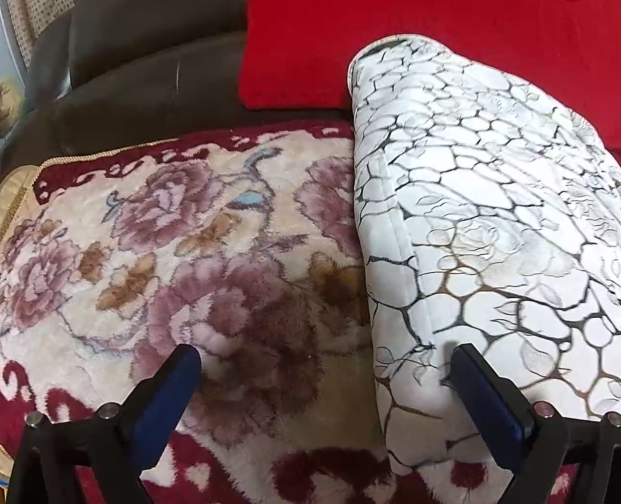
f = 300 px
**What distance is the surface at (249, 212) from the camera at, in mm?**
255 millimeters

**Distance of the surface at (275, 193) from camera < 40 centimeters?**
yep

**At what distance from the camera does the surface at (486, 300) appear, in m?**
0.108 meters

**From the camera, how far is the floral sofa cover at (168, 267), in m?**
0.233 meters

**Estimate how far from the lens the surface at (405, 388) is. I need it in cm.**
10.6 centimeters

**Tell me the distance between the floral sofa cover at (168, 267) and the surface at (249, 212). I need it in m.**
0.084 meters

